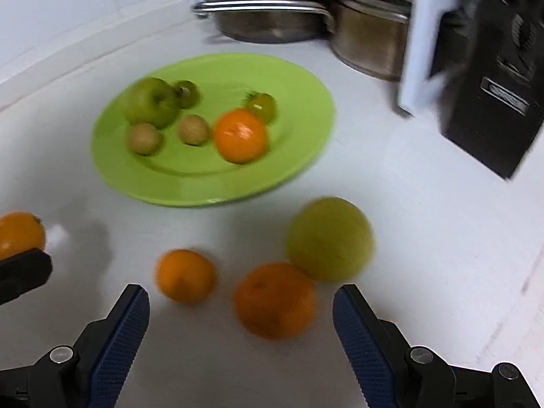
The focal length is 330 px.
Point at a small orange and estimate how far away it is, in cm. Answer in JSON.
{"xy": [276, 298], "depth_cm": 15.6}
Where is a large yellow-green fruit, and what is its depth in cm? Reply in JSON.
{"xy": [329, 238], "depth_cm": 16.4}
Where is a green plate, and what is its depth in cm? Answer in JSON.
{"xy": [184, 175], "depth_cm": 25.2}
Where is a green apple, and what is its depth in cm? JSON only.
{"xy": [151, 101], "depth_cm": 27.1}
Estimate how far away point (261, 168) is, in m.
0.241
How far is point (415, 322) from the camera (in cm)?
16.8
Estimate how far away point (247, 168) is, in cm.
24.3
